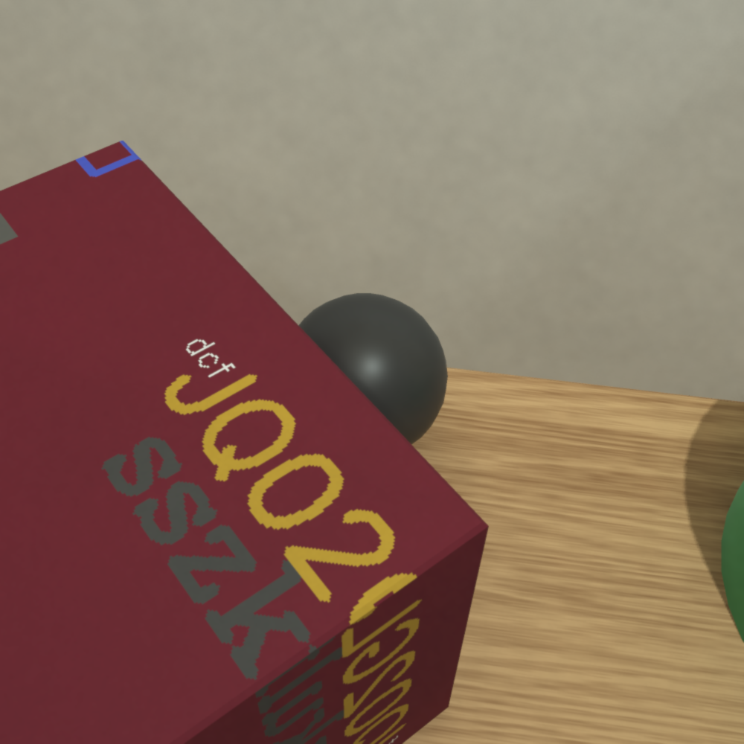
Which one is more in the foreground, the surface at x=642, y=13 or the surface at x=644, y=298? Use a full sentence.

Looking at the surface at x=642, y=13 and the surface at x=644, y=298, what sits nearer the lens is the surface at x=642, y=13.

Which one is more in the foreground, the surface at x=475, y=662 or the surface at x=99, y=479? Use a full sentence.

Looking at the surface at x=475, y=662 and the surface at x=99, y=479, what sits nearer the lens is the surface at x=99, y=479.

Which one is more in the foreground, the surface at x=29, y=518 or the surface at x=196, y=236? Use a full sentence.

Looking at the surface at x=29, y=518 and the surface at x=196, y=236, what sits nearer the lens is the surface at x=29, y=518.

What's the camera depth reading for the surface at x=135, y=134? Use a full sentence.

Looking through the camera, the surface at x=135, y=134 is about 64.7 cm away.

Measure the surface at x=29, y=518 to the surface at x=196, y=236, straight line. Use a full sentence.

In the real scene, the surface at x=29, y=518 and the surface at x=196, y=236 are separated by 6.1 cm, point to point.

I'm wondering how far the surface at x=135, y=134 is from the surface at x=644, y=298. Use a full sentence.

The real-world distance between the surface at x=644, y=298 and the surface at x=135, y=134 is approximately 38.8 cm.

